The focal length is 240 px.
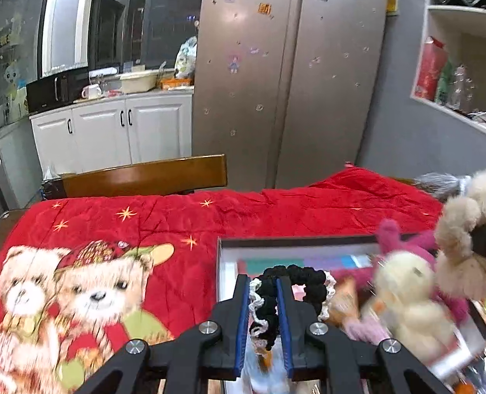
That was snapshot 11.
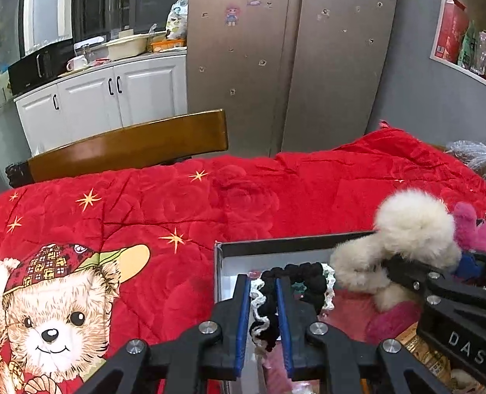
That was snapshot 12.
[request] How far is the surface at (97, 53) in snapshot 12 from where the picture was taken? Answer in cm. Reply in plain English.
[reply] 117.5 cm from the camera.
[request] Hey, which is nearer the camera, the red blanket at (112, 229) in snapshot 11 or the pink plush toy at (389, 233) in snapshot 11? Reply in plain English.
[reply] Looks like the pink plush toy.
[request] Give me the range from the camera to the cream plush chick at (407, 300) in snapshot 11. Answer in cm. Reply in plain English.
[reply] The camera is 14.8 cm from the cream plush chick at (407, 300) in snapshot 11.
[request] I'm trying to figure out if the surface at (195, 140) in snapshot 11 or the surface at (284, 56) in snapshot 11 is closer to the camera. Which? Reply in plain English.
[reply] The surface at (284, 56) in snapshot 11, I think.
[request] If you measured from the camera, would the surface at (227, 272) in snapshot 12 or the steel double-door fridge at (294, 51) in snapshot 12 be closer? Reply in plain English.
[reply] The nearer one is the surface at (227, 272) in snapshot 12.
